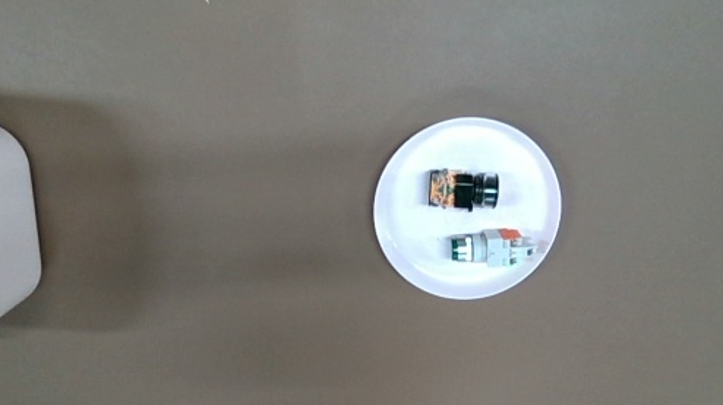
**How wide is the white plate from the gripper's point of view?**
Around 0.184 m.

